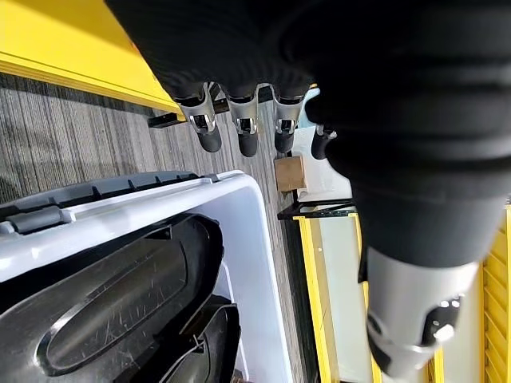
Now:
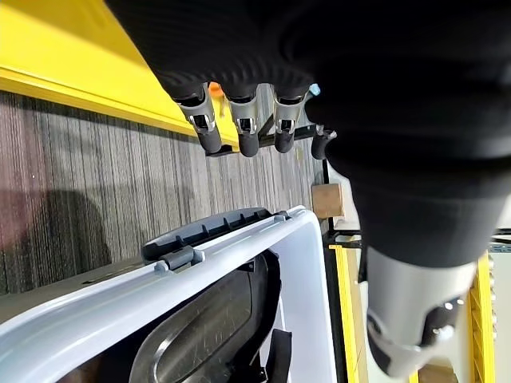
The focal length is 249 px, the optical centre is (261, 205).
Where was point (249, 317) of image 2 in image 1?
[184, 286]
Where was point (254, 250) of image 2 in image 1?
[160, 211]
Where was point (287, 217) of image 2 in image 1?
[215, 180]
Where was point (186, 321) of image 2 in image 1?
[87, 299]
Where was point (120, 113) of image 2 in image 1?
[21, 72]
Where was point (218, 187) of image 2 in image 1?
[167, 160]
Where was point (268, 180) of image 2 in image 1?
[225, 153]
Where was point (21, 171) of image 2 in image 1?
out of view
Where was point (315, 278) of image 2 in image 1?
[259, 244]
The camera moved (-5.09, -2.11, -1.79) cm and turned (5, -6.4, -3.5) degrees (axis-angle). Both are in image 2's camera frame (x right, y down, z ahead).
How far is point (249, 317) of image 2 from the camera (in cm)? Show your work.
In image 1: (184, 286)
Lens distortion: small
Without the rotation = (184, 286) rotated by (-5, 6.4, 3.5) degrees = (206, 304)
Parallax in x = 206 − 249 = -43 px
Pixels from centre = 206 − 261 = -55 px
Depth = (focal length × move right − pixels from centre × move ahead) ÷ parallax = (249 × (-5.09) − (-55) × (-1.79)) ÷ (-43) = (-1267.41 − 98.45) ÷ (-43) = -1365.86 ÷ (-43) = 31.8 cm
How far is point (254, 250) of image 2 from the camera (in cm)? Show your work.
In image 1: (160, 211)
Lens distortion: small
Without the rotation = (160, 211) rotated by (-5, 6.4, 3.5) degrees = (190, 227)
Parallax in x = 190 − 254 = -64 px
Pixels from centre = 190 − 261 = -71 px
Depth = (focal length × move right − pixels from centre × move ahead) ÷ parallax = (249 × (-5.09) − (-71) × (-1.79)) ÷ (-64) = (-1267.41 − 127.09) ÷ (-64) = -1394.5 ÷ (-64) = 21.8 cm
